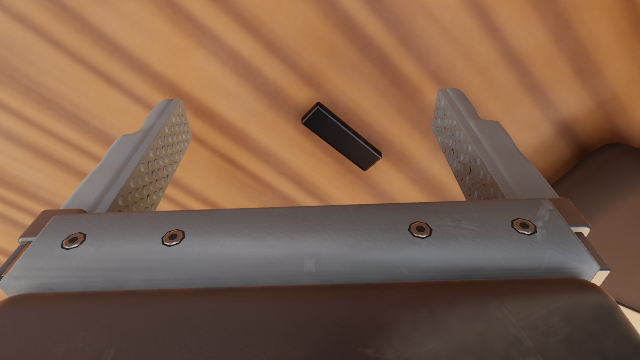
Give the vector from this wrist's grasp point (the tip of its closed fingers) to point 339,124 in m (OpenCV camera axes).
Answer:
(0.015, 0.001, 0.027)

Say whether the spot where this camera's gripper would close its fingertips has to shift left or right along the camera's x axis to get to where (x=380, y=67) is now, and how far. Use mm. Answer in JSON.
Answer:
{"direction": "right", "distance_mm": 34}

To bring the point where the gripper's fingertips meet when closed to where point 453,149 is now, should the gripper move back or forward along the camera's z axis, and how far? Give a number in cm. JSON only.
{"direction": "back", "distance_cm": 2.4}

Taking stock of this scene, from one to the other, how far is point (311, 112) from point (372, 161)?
0.046m

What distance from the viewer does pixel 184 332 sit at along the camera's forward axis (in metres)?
0.056

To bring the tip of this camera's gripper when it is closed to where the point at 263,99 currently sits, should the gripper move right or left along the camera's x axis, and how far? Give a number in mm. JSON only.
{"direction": "left", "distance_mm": 25}

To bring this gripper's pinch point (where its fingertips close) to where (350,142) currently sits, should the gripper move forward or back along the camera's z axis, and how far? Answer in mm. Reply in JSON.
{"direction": "forward", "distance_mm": 34}

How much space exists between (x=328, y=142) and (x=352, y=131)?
14mm

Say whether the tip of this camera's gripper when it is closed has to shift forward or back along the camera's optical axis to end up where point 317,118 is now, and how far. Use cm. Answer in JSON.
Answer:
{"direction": "forward", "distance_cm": 2.5}

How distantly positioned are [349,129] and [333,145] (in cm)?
1.3

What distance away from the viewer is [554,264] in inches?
2.54

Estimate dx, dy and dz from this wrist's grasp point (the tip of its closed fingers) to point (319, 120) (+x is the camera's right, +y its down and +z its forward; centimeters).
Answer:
(0.4, -0.1, 2.6)

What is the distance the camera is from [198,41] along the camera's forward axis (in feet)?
0.547

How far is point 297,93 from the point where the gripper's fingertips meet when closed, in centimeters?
2.8

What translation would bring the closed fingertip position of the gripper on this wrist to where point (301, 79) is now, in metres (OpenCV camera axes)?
(-0.005, -0.020, 0.018)

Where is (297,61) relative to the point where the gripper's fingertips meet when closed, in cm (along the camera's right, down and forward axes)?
(-0.6, -2.8, 1.2)

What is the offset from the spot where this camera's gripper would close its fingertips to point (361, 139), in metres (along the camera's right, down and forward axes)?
(0.027, 0.008, 0.034)

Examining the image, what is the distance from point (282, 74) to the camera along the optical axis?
177mm

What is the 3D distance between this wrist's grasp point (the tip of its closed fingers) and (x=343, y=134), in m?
0.036

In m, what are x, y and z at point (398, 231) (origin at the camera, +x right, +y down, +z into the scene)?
(0.016, 0.010, 0.072)
